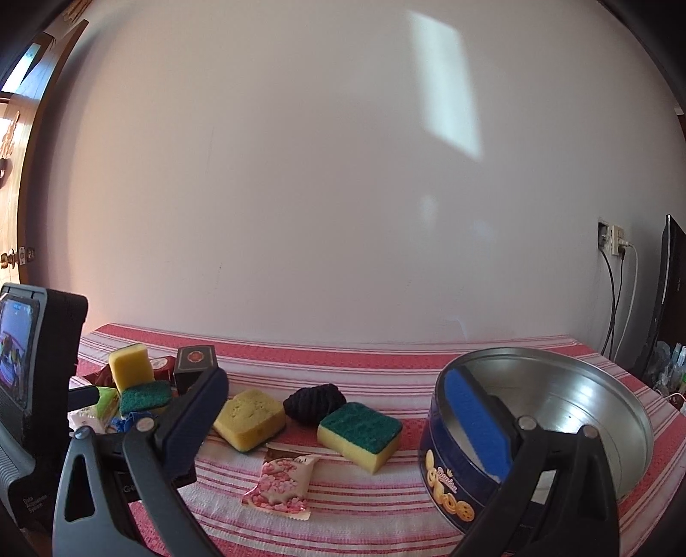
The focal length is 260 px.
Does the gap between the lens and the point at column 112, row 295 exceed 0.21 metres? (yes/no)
Yes.
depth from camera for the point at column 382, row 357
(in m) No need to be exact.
0.43 metres.
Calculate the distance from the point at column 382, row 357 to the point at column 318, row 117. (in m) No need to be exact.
0.43 metres.
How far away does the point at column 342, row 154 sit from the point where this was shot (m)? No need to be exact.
0.40 metres.
